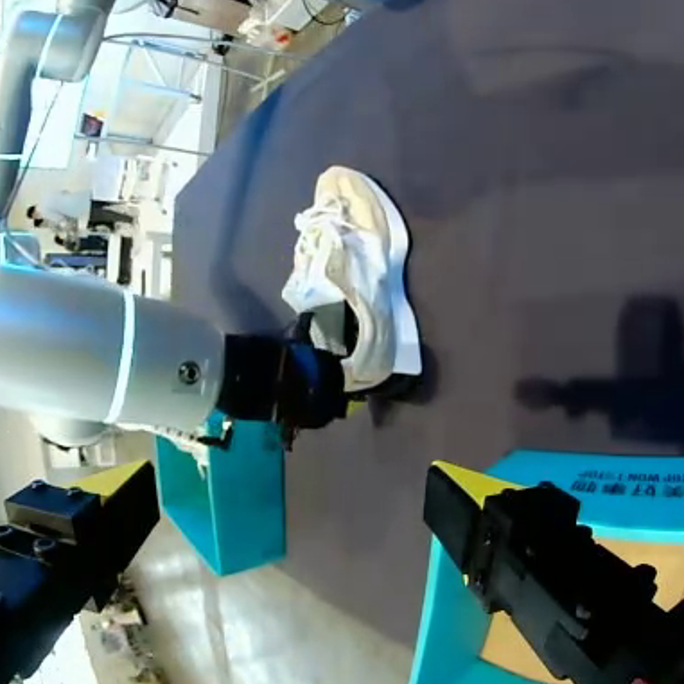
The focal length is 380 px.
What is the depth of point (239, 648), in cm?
266.5
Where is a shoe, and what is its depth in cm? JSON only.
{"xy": [350, 257], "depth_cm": 39.4}
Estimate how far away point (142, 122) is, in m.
3.837
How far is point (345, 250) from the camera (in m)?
0.393
